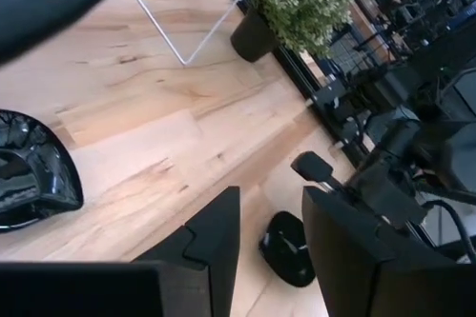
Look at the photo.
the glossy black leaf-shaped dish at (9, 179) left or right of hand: left
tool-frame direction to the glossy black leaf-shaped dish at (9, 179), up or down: down
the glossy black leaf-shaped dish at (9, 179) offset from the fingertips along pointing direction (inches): 3.9
